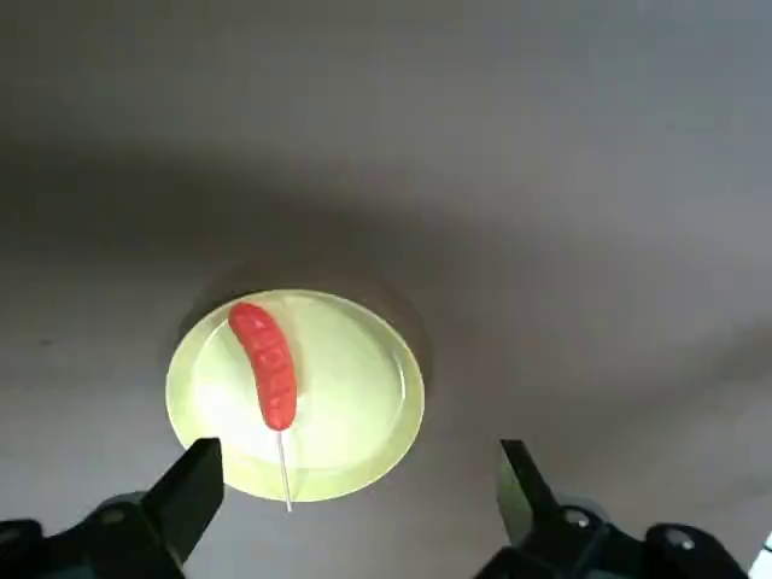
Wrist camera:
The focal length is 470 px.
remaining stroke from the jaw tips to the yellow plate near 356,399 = 205 mm.
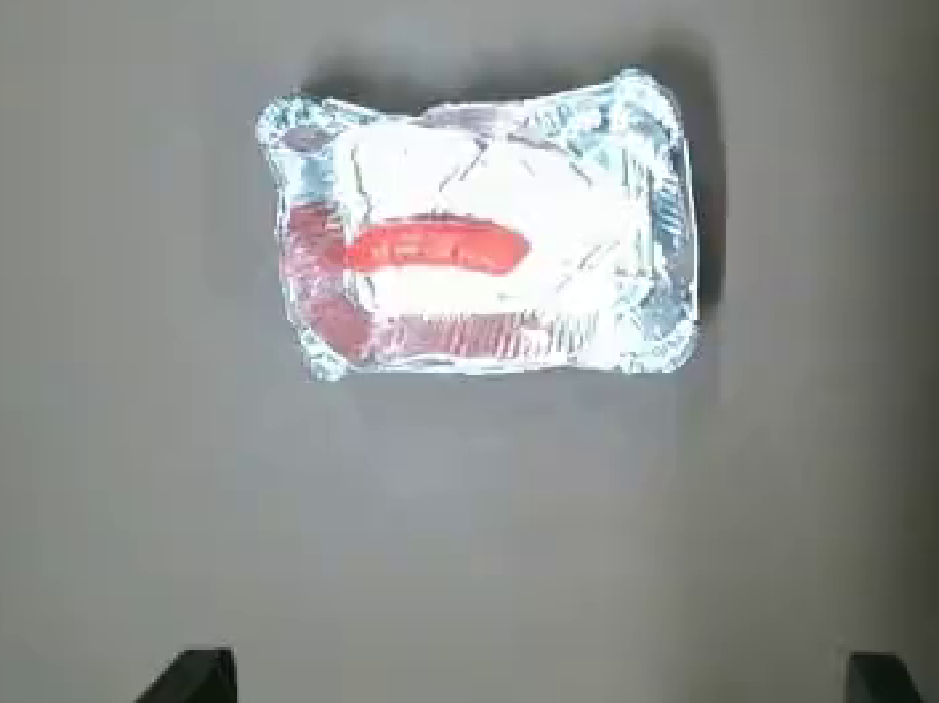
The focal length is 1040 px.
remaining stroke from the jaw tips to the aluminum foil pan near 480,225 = 426 mm.
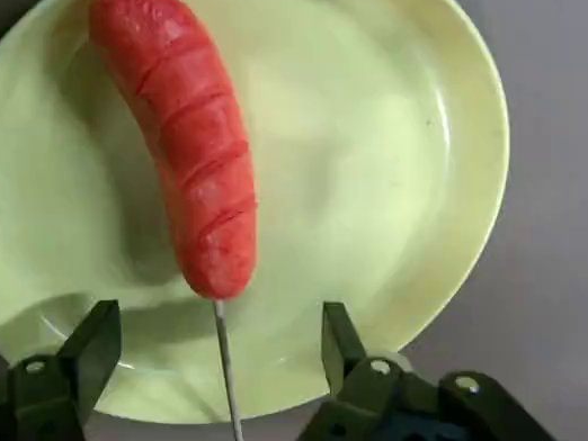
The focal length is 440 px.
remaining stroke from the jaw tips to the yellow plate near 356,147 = 13 mm.
